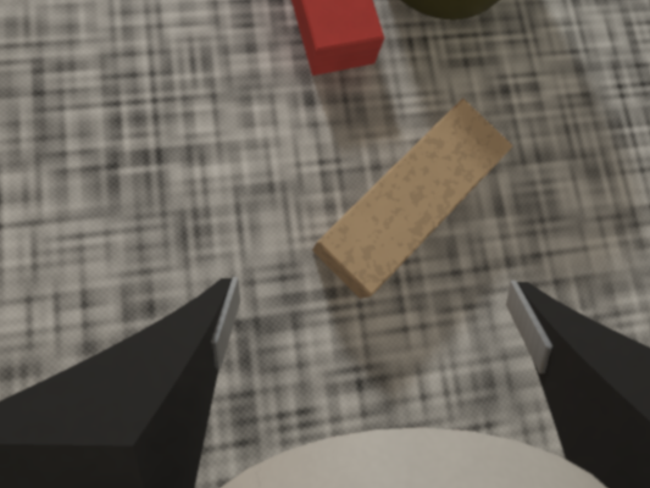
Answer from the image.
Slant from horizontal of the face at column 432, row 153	0°
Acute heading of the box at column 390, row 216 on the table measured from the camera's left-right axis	45°
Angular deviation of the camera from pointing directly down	10°
